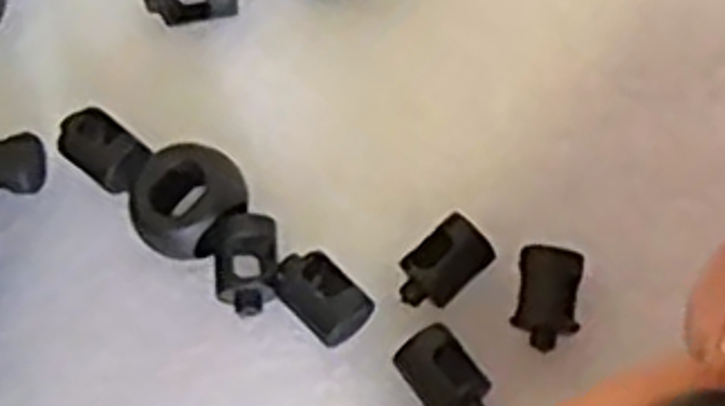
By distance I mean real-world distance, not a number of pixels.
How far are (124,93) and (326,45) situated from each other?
0.034m

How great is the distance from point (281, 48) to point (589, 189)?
0.056 m

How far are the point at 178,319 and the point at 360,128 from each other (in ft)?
0.134

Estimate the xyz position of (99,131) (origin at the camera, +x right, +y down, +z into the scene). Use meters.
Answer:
(-0.042, -0.012, 0.211)

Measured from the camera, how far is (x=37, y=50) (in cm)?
22.0

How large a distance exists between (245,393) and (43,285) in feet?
0.120

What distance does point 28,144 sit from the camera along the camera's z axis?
211 millimetres

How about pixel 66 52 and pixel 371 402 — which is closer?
pixel 371 402

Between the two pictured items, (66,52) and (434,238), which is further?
(66,52)

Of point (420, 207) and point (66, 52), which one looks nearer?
point (420, 207)

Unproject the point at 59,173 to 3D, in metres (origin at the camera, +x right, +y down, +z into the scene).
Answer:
(-0.048, -0.005, 0.210)

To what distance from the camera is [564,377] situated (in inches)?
7.33

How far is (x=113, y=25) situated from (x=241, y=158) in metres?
0.035

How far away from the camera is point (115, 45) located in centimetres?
21.7

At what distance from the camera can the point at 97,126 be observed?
0.693ft

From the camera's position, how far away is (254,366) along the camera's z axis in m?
0.197

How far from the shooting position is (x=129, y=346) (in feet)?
0.661

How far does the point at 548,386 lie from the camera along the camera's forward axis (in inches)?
7.33

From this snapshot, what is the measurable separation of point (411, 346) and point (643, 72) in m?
0.057

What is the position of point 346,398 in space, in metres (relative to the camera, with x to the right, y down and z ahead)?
(-0.002, 0.029, 0.193)

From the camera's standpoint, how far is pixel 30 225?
0.208 metres
